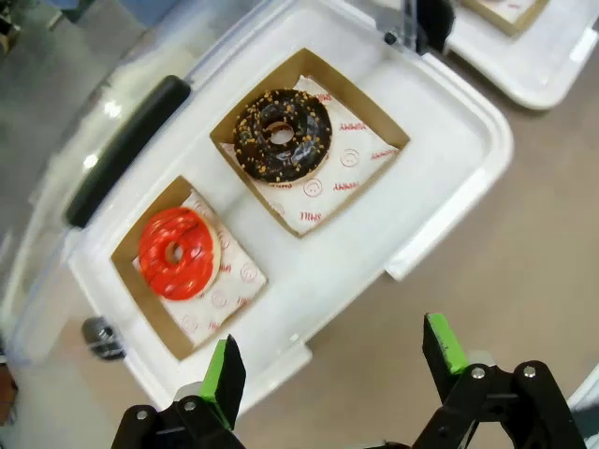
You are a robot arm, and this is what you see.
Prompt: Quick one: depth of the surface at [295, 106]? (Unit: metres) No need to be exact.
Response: 0.29 metres, roughly.

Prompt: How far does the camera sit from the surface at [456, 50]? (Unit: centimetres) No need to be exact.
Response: I'd say 28 centimetres.

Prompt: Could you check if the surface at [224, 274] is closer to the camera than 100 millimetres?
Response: No.

